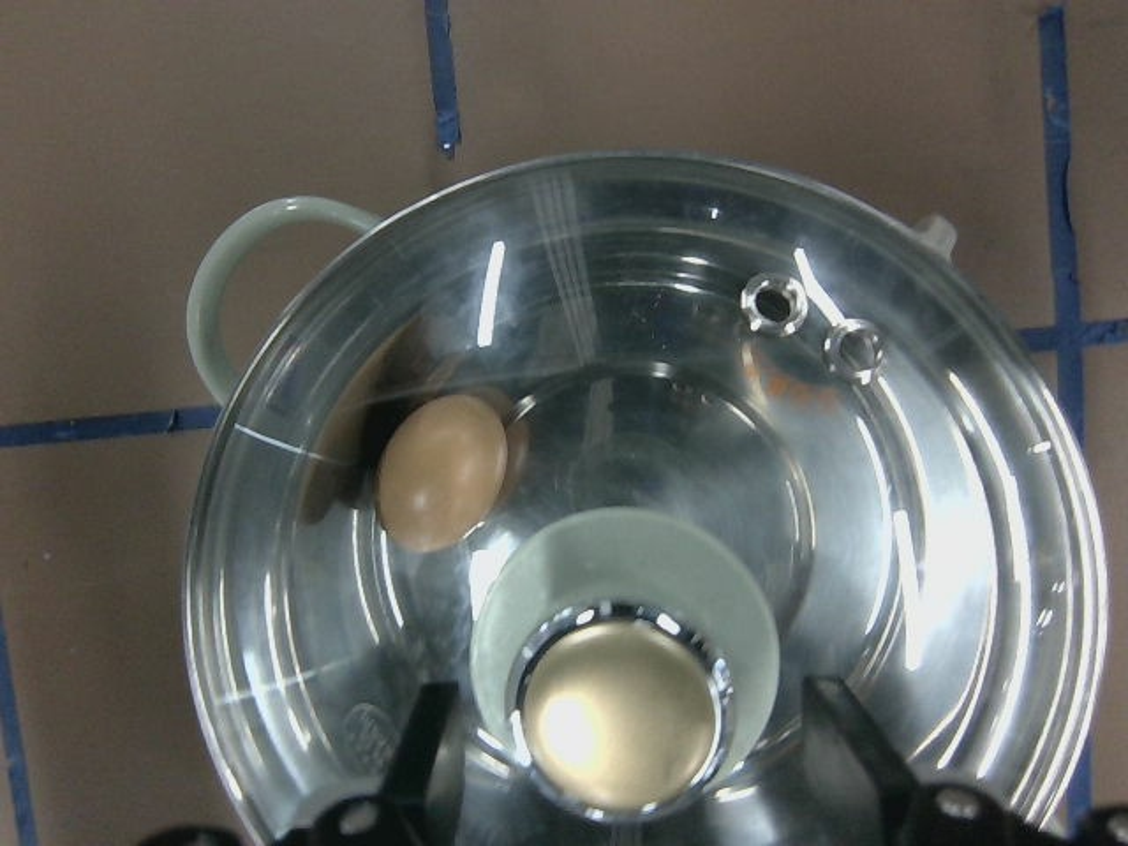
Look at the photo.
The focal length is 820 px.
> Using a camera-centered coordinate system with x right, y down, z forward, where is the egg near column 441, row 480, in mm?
(-43, 19, 278)
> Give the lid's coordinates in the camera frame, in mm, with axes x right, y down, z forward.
(36, -3, 301)
